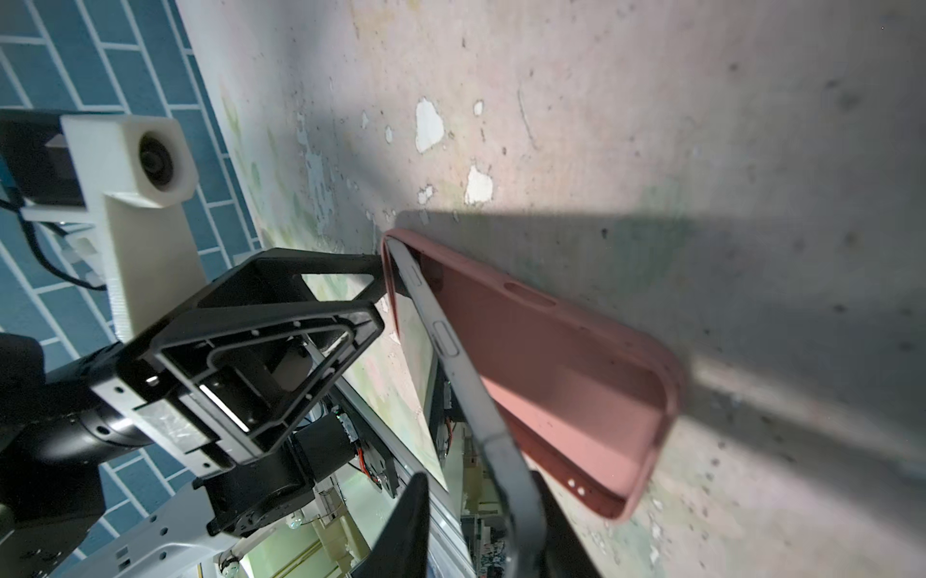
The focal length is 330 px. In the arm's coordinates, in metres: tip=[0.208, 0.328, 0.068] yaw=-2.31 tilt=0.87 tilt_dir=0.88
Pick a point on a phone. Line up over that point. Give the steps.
Phone: pixel (477, 428)
Going straight down, the gripper lands at: (569, 400)
Error right in the image ~ 0.005 m (as if seen from straight overhead; perspective puts the point's pixel left of the landing spot)
Error up in the image ~ 0.027 m (as if seen from straight overhead; perspective puts the point's pixel below the landing spot)
Image right, in the arm's axes = (cos(yaw), sin(yaw)) = (cos(-2.31), sin(-2.31)) = (-0.674, -0.739)
Image up, in the arm's axes = (-sin(yaw), cos(yaw)) = (0.739, -0.674)
Move = error right * image right + error up * image up = 0.005 * (-0.674, -0.739) + 0.027 * (0.739, -0.674) = (0.017, -0.022) m
New position = tip + move = (0.208, 0.328) + (0.017, -0.022) = (0.225, 0.306) m
Length of the move = sqrt(0.017**2 + (-0.022)**2) = 0.028 m
Lined up to begin with (within 0.02 m)? 0.028 >= 0.02, so no
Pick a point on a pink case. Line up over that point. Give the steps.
Pink case: pixel (583, 382)
Going straight down, the gripper lands at: (569, 400)
Error right in the image ~ 0.005 m
Error up in the image ~ 0.011 m
Image right, in the arm's axes = (cos(yaw), sin(yaw)) = (cos(-2.31), sin(-2.31)) = (-0.674, -0.739)
Image up, in the arm's axes = (-sin(yaw), cos(yaw)) = (0.739, -0.674)
Move = error right * image right + error up * image up = 0.005 * (-0.674, -0.739) + 0.011 * (0.739, -0.674) = (0.005, -0.011) m
New position = tip + move = (0.208, 0.328) + (0.005, -0.011) = (0.213, 0.317) m
Length of the move = sqrt(0.005**2 + (-0.011)**2) = 0.012 m
Lined up to begin with (within 0.02 m)? 0.012 < 0.02, so yes
